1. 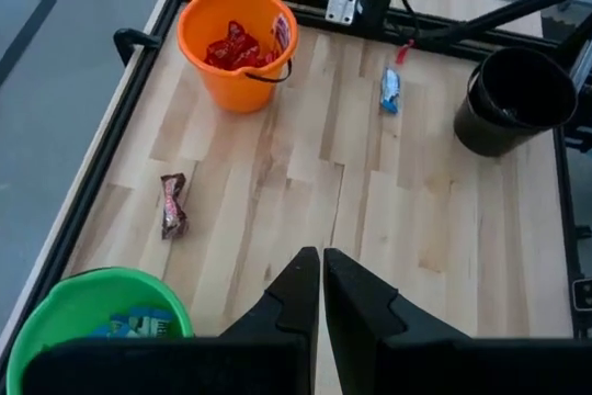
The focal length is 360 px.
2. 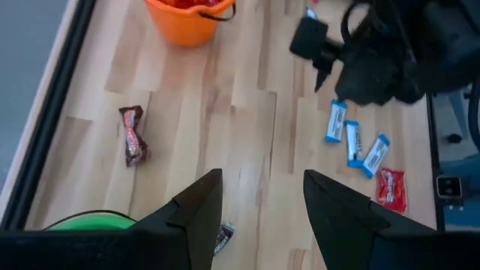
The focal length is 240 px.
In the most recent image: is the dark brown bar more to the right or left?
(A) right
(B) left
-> (B)
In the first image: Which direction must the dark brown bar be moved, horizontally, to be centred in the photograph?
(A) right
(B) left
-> (A)
